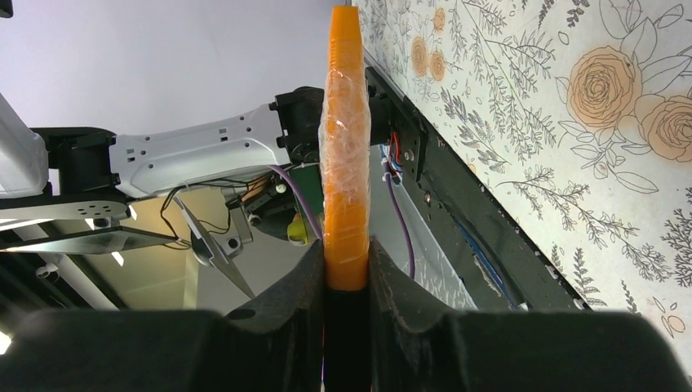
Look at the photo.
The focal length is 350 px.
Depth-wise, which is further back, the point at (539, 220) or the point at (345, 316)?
the point at (539, 220)
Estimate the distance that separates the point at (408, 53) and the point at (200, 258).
58.4 cm
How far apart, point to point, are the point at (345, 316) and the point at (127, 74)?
71.2 cm
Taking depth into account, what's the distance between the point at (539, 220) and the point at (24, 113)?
83.7 cm
